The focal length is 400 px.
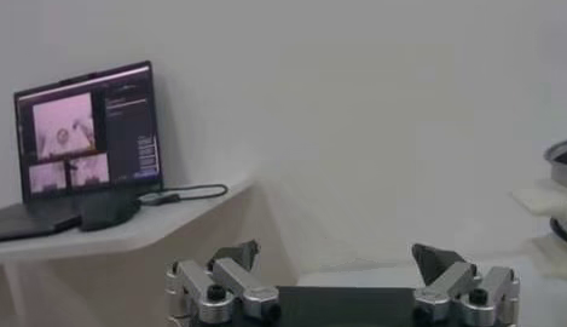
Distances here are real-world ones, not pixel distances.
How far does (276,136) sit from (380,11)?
296mm

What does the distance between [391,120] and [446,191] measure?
160 millimetres

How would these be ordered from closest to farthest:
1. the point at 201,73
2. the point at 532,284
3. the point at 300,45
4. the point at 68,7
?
1. the point at 532,284
2. the point at 300,45
3. the point at 201,73
4. the point at 68,7

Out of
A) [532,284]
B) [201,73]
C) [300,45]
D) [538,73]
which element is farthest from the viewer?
[201,73]

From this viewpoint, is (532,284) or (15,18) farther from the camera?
(15,18)

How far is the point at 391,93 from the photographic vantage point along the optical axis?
0.69m

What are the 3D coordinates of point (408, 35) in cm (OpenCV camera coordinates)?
(21.7, -22.1, 66.6)

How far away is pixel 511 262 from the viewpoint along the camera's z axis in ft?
2.03

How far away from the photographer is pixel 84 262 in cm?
96.4

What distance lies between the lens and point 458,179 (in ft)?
2.19

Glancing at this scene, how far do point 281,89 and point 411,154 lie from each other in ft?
0.89

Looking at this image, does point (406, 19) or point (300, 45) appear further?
point (300, 45)

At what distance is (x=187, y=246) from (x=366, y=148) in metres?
0.43

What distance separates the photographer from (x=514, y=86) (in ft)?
2.03

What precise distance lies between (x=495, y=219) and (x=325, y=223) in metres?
0.30

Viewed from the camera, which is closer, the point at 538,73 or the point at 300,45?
the point at 538,73

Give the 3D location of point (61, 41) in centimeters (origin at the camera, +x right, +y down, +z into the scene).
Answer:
(-48.4, -26.6, 90.5)

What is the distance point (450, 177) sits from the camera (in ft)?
2.21

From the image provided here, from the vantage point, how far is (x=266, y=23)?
74.8 centimetres

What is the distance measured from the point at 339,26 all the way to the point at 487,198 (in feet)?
1.31

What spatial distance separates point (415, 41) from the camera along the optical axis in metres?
0.66

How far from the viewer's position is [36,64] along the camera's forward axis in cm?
93.4

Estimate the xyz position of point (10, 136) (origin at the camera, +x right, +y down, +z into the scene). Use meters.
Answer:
(-0.636, -0.065, 0.985)
